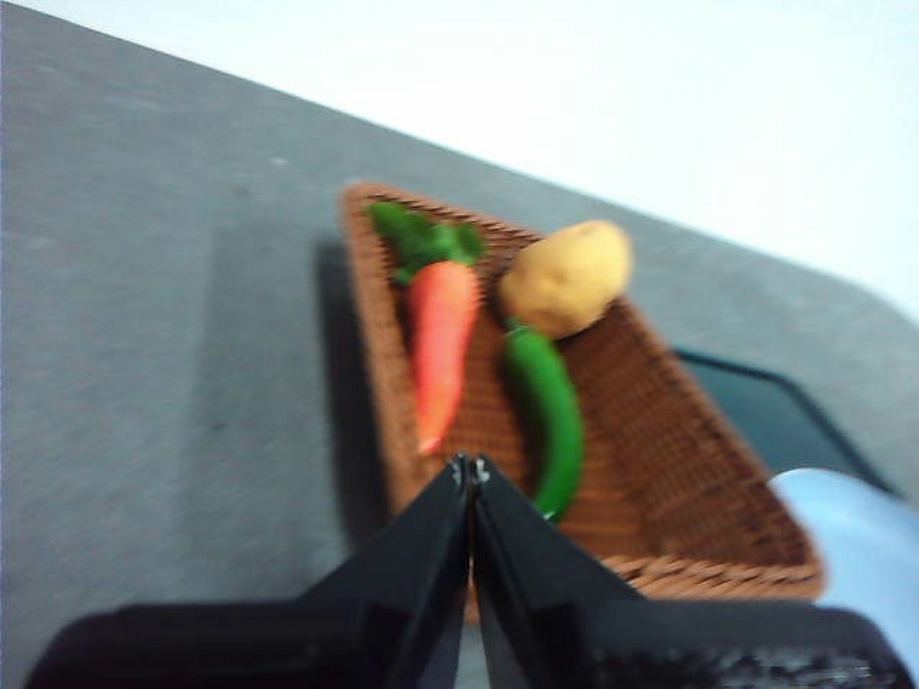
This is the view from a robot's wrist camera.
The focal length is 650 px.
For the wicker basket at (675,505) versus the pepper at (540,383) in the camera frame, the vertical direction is down.
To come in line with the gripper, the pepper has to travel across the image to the left.
